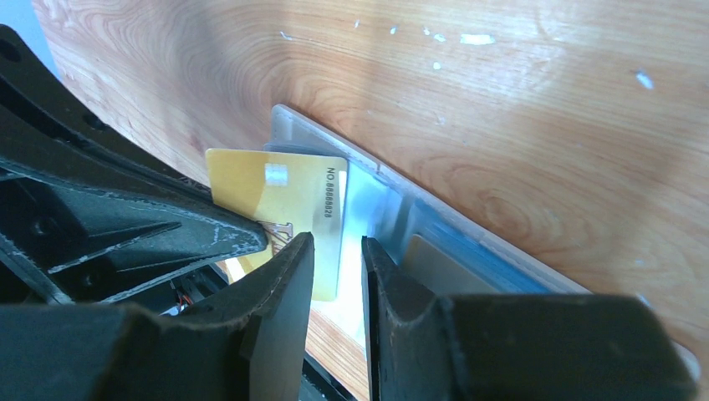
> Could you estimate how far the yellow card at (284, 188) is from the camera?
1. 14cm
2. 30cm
1. 14cm
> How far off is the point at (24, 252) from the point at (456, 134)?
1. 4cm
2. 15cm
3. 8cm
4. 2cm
2. 15cm
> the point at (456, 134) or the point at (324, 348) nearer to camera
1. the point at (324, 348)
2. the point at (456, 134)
2. the point at (456, 134)
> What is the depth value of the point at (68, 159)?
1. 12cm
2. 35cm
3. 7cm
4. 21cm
1. 12cm
